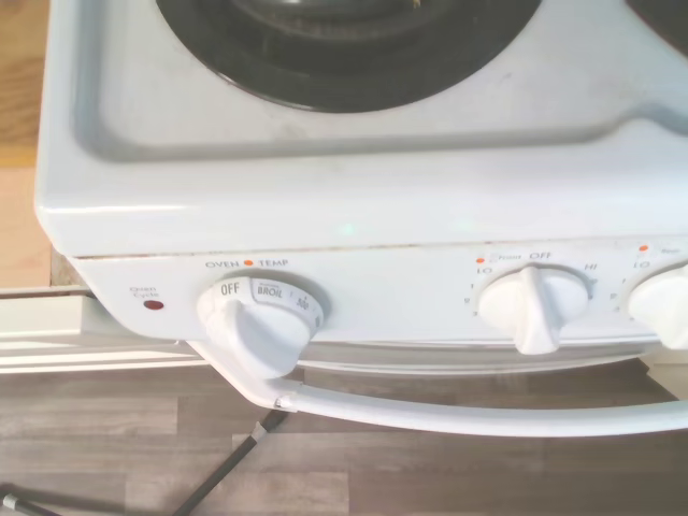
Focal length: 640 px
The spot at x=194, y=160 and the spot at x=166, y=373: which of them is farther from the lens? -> the spot at x=166, y=373
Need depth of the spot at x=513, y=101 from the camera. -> 274 millimetres
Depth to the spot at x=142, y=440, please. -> 1185 millimetres
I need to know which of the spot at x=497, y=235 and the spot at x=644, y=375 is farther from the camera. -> the spot at x=644, y=375
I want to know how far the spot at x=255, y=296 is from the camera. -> 289 millimetres
